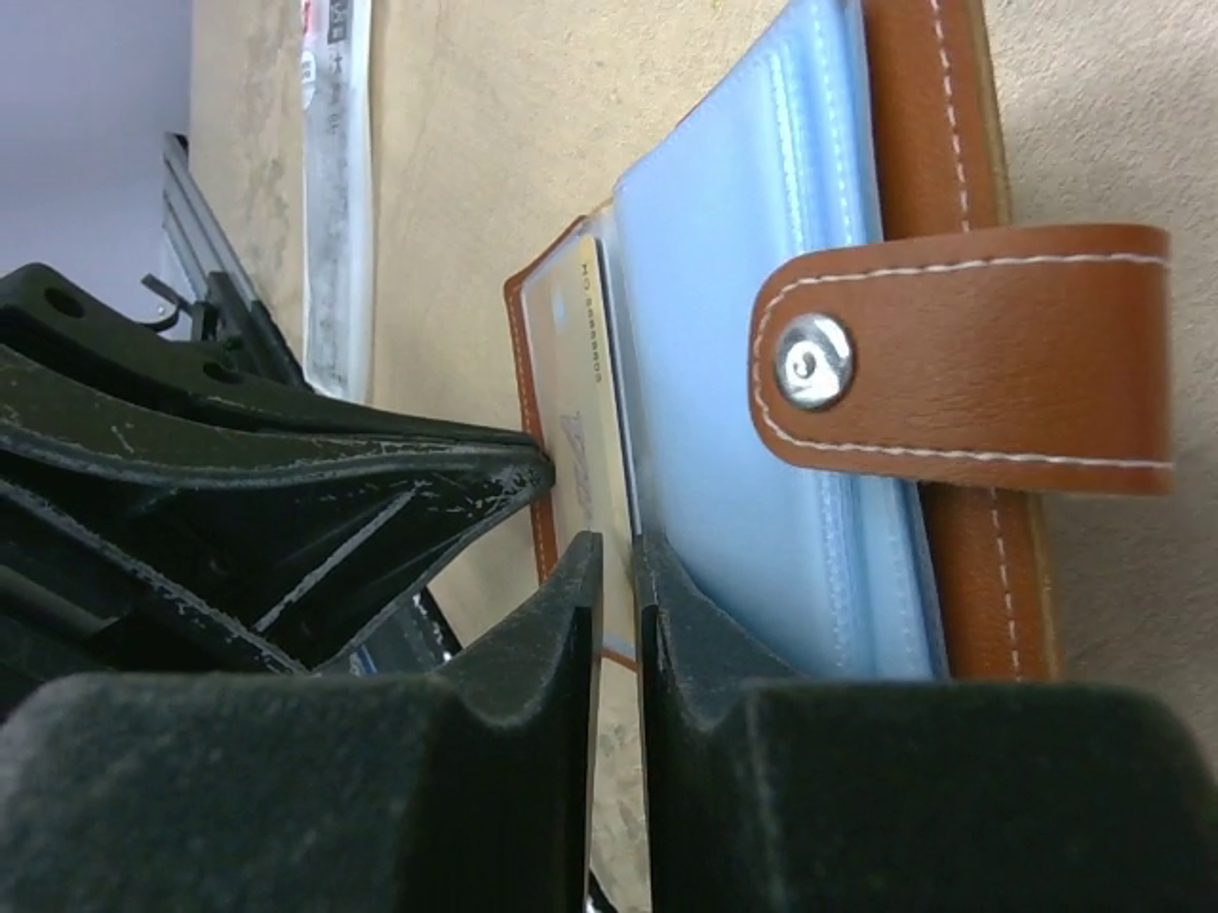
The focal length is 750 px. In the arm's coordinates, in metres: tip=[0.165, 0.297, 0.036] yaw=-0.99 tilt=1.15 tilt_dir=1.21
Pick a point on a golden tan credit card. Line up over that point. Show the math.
Golden tan credit card: pixel (564, 299)
Where the gripper would land: (707, 533)
Offset right in the image ≈ -0.021 m
Offset up in the image ≈ 0.052 m
Image right, in the arm's axes = (cos(yaw), sin(yaw)) = (cos(-0.99), sin(-0.99)) = (0.549, -0.836)
Image up, in the arm's axes = (-sin(yaw), cos(yaw)) = (0.836, 0.549)
Move = offset right × image right + offset up × image up = -0.021 × (0.549, -0.836) + 0.052 × (0.836, 0.549) = (0.032, 0.046) m
Goal = tip + move = (0.165, 0.297) + (0.032, 0.046) = (0.197, 0.343) m
Distance to move = √(0.032² + 0.046²) = 0.056 m
Lined up before the move (within 0.02 m)? 0.056 ≥ 0.02, so no
